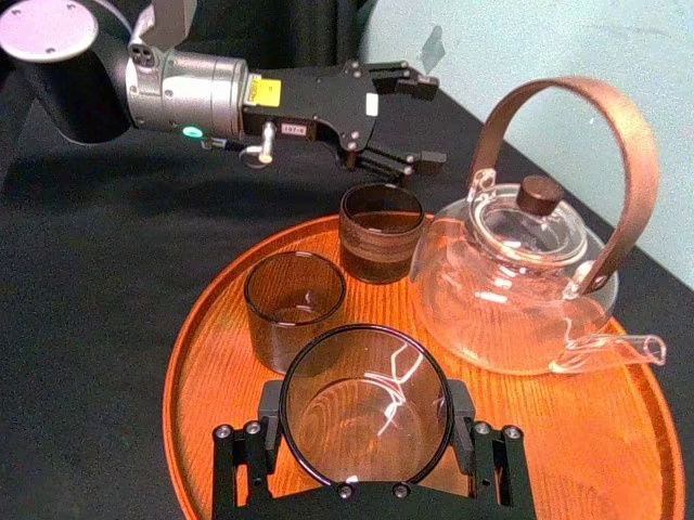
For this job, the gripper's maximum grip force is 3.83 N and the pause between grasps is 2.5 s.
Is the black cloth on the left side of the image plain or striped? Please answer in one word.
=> Plain
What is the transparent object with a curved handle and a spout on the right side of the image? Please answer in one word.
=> Teapot
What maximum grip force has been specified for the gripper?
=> 3.83 N
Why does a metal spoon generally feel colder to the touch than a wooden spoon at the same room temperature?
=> Metal conducts heat away from the hand more quickly than wood does.
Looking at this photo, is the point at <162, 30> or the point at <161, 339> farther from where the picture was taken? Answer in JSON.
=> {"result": "point at <161, 339>"}
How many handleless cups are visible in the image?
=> Three cups
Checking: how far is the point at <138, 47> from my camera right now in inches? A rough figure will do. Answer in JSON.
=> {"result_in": 11}
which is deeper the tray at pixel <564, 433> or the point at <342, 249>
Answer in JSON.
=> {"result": "point at <342, 249>"}
